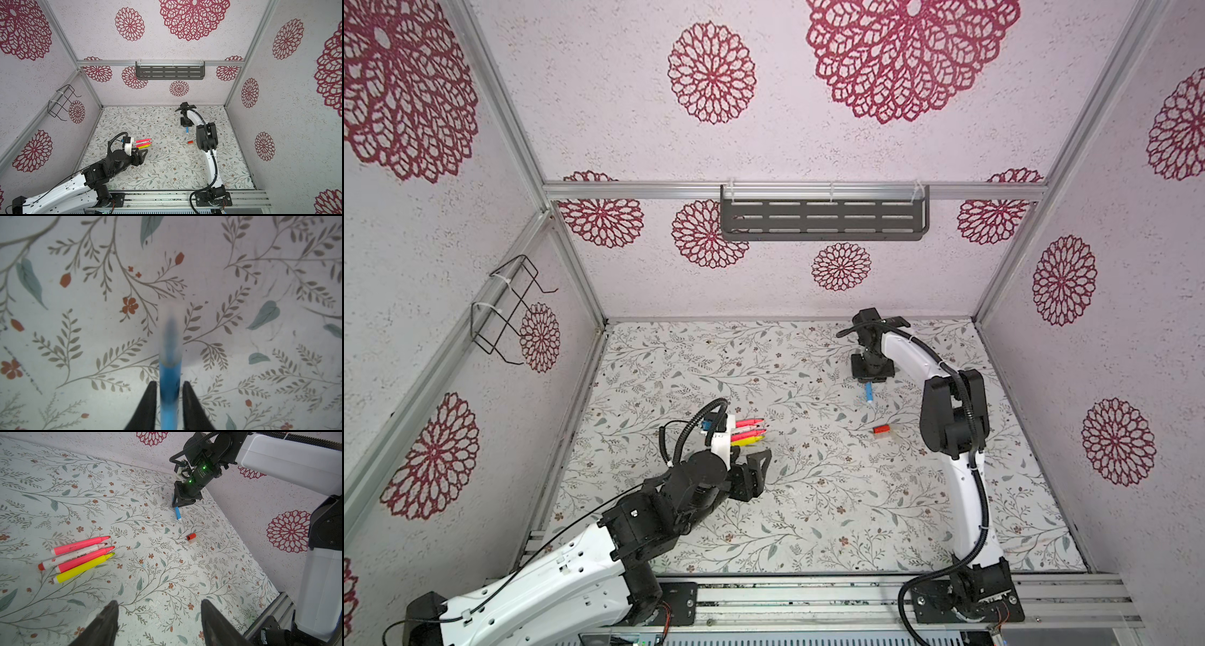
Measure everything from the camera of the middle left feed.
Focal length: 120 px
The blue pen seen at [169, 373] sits 1.4 centimeters from the gripper's fingertips.
